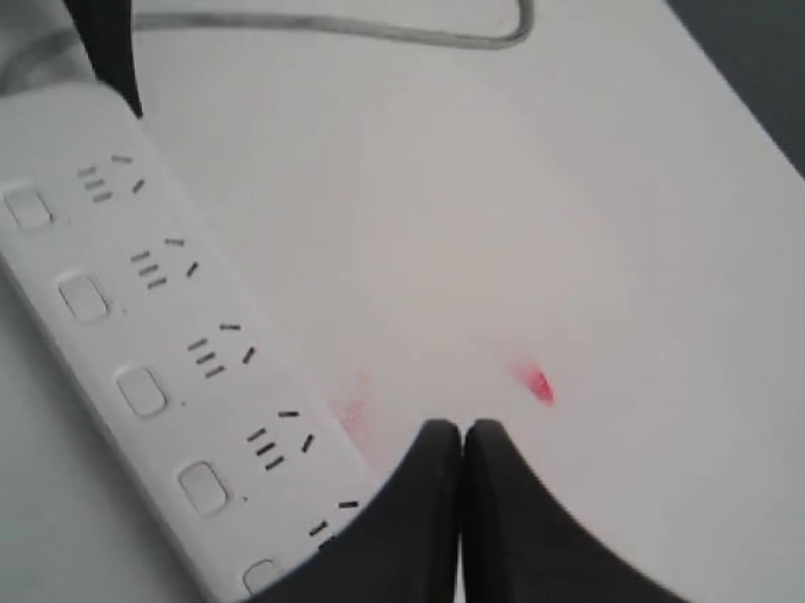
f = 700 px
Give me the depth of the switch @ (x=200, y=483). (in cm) About 25.4 centimetres.
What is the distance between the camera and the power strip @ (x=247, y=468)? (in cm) I'd estimate 26.2 centimetres.
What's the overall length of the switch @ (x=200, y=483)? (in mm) Estimated 18 millimetres.
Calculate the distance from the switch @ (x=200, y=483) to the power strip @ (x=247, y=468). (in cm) Approximately 1.7 centimetres.
